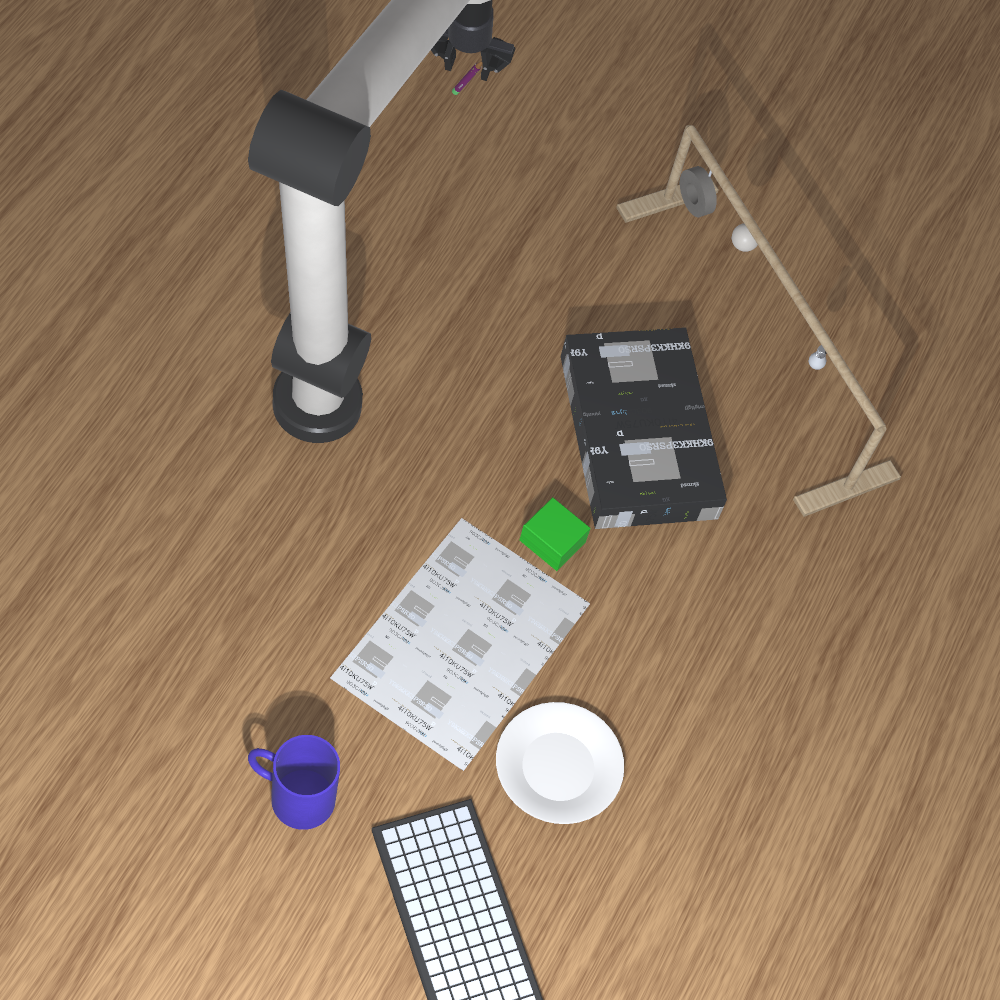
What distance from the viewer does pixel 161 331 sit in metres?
2.737

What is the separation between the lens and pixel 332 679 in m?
2.513

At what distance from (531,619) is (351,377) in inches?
15.67

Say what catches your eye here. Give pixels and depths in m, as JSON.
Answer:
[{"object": "ball", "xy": [743, 238], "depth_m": 2.751}, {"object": "plate", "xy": [560, 763], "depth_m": 2.491}]

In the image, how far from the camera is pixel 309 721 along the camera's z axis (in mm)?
2481

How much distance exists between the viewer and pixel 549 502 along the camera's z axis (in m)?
2.627

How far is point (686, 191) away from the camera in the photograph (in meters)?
2.847

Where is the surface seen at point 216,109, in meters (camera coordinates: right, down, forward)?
(-0.425, -0.585, 2.939)

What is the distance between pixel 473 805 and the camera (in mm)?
2440

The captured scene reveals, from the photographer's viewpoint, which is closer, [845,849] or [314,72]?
[845,849]

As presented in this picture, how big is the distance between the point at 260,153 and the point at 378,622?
71.7 cm

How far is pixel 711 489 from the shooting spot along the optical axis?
2.654 m

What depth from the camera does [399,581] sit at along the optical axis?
259.3 cm

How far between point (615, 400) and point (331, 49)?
76.7 cm

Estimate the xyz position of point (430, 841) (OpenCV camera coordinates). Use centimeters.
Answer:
(-8.5, 41.9, 240.6)

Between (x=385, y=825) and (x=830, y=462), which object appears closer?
(x=385, y=825)

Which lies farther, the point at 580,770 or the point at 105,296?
the point at 105,296

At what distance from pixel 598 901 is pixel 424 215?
105.7 centimetres
